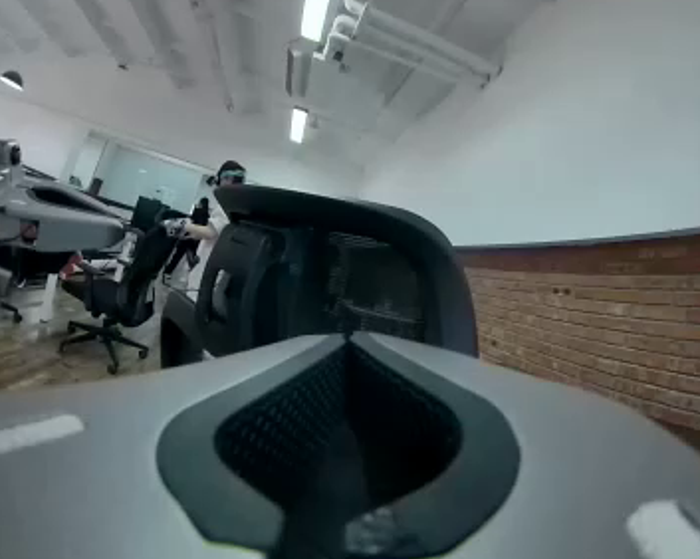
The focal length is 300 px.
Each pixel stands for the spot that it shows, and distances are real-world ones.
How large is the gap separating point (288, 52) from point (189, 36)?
1.835 meters

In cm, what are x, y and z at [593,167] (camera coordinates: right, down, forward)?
(104.4, -40.4, 100.7)

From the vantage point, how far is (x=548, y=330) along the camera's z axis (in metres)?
1.339

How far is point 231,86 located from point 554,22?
3.763 m

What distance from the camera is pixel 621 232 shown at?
0.906 meters

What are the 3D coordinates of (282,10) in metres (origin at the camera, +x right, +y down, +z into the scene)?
(-0.640, -2.386, 1.968)

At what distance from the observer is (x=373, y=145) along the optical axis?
3.735m

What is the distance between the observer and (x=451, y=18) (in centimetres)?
149.1

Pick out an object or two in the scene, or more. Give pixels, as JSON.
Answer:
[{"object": "backrest", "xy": [326, 260]}]

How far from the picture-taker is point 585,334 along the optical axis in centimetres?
112.7

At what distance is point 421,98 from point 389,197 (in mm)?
1198

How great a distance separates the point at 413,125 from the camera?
3.006m

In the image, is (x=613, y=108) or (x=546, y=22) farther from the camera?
(x=546, y=22)

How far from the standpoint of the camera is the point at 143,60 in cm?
303.0

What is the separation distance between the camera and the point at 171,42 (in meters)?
2.662

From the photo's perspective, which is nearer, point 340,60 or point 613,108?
point 613,108

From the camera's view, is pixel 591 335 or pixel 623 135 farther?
pixel 591 335

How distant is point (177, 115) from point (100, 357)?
388.9 centimetres
